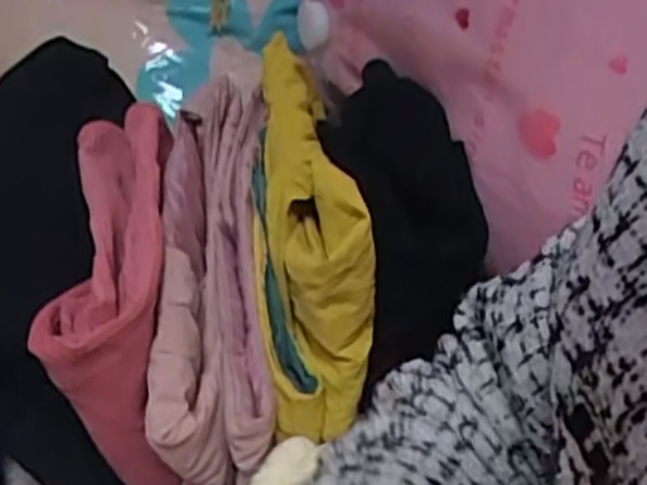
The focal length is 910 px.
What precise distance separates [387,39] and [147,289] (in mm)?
247

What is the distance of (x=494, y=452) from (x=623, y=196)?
0.167 meters

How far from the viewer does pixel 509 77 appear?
0.538 metres

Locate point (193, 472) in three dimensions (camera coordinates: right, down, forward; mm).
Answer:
(-78, 138, 541)

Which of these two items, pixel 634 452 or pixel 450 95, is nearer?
pixel 634 452

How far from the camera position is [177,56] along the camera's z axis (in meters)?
0.811

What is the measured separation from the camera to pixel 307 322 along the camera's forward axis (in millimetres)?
512

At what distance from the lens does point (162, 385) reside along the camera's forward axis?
0.497m

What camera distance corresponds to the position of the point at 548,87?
517 mm

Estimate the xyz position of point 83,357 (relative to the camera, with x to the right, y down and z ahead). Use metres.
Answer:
(-0.125, 0.060, 0.470)

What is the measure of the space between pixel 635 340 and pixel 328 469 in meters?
0.157

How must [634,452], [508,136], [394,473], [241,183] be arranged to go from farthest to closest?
[241,183]
[508,136]
[394,473]
[634,452]

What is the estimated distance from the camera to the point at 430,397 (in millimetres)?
407

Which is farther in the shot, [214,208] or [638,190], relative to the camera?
[214,208]

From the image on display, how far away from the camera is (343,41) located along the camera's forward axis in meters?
0.666

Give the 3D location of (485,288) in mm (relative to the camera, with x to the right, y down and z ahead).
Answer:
(74, 21, 417)

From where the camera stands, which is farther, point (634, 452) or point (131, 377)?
point (131, 377)

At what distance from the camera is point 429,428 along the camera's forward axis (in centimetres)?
39.6

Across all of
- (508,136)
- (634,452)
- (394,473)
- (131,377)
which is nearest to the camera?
(634,452)

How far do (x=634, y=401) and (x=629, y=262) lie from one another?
1.55 inches

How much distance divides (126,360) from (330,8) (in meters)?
0.328

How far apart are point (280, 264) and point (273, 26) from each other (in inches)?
13.90

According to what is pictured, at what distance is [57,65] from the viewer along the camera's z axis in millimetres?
710
